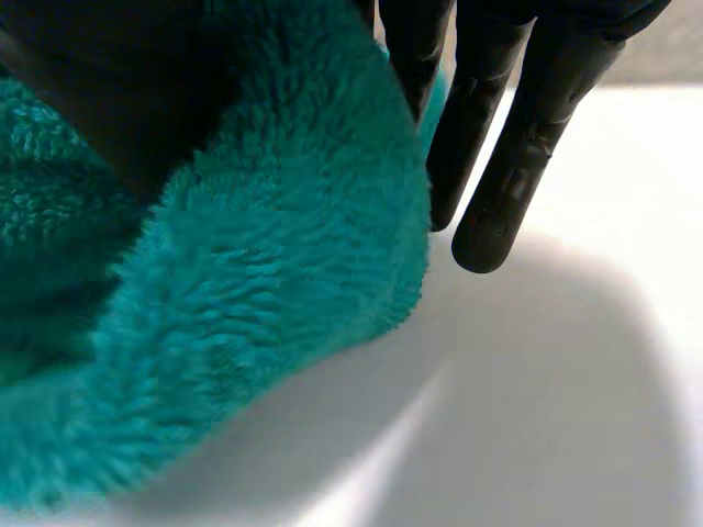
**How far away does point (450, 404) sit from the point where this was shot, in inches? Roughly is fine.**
8 in

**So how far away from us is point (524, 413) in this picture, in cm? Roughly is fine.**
20 cm

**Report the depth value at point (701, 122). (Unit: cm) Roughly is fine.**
32 cm

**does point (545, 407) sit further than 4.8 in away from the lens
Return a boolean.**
true

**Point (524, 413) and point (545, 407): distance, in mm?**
10 mm

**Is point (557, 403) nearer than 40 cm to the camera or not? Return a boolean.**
true

